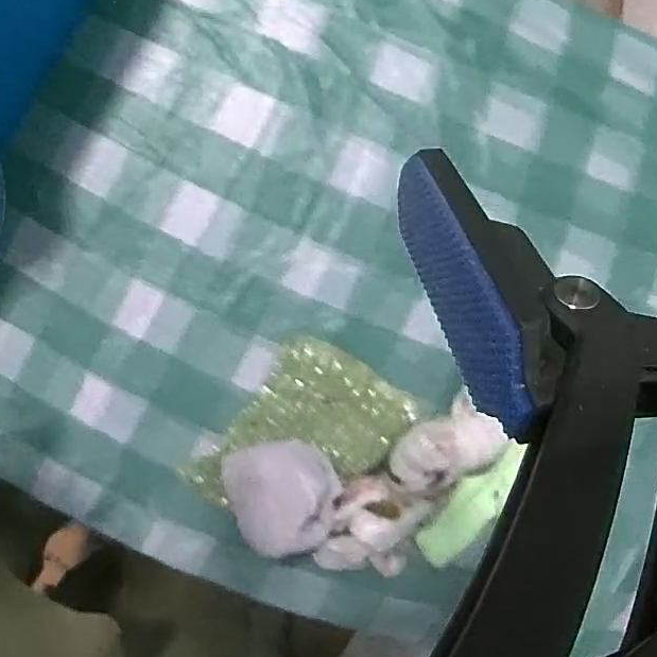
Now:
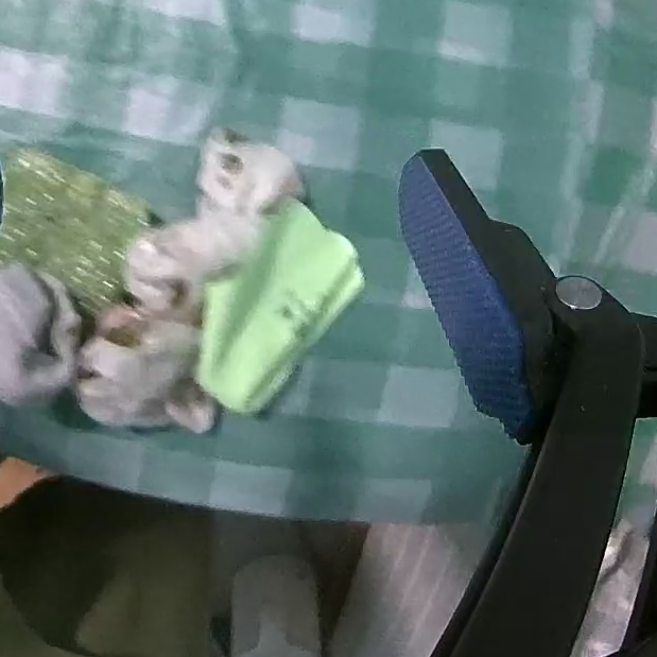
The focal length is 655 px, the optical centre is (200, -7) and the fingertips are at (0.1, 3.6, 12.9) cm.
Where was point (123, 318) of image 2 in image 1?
[385, 494]
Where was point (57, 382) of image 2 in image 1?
[317, 541]
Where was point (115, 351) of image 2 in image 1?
[372, 520]
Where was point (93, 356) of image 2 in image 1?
[347, 520]
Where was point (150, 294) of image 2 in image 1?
[414, 479]
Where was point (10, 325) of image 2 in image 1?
[300, 496]
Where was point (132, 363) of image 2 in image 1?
[389, 532]
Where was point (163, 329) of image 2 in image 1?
[417, 506]
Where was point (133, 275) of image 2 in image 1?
[405, 462]
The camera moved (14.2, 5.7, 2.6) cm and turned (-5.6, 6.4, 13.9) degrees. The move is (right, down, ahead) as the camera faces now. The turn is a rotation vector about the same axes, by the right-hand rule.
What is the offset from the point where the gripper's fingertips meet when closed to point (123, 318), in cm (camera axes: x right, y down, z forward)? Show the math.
Same point in image 1: (385, 494)
Lens distortion: too large to triangulate
Estimated depth ≈ 24.3 cm
Right of the camera ≈ -3.2 cm
Down from the camera ≈ 13.3 cm
From the fingertips = (right, down, depth) - fingertips = (-3.2, 13.3, 24.3) - (0.1, 3.6, 12.9) = (-3.3, 9.7, 11.4) cm
Between the fingers? no
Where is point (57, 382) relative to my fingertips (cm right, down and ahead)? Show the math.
Same point in image 1: (317, 541)
Lens distortion: too large to triangulate
Estimated depth ≈ 22.4 cm
Right of the camera ≈ -5.7 cm
Down from the camera ≈ 15.5 cm
From the fingertips = (right, down, depth) - fingertips = (-5.7, 15.5, 22.4) - (0.1, 3.6, 12.9) = (-5.8, 11.9, 9.5) cm
Between the fingers? no
